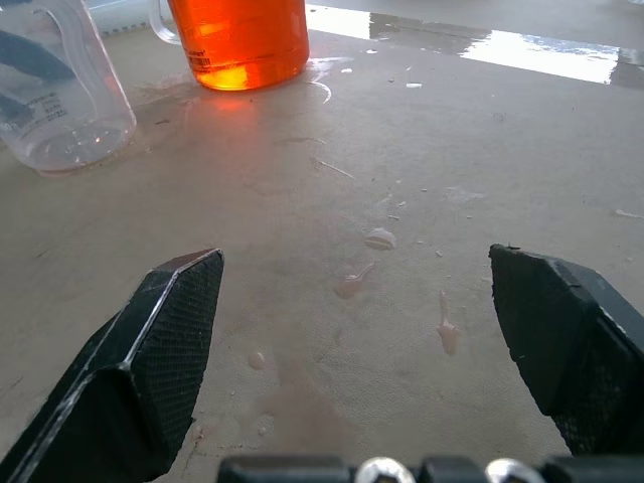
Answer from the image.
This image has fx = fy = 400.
Input: Can you tell me which is farther away, point (90, 117) or point (148, 383)?
Output: point (90, 117)
Input: Please report the distance between the lens and point (316, 115).
Output: approx. 225 mm
Input: Of point (170, 387) and point (111, 243), which has the smaller depth?
Output: point (170, 387)
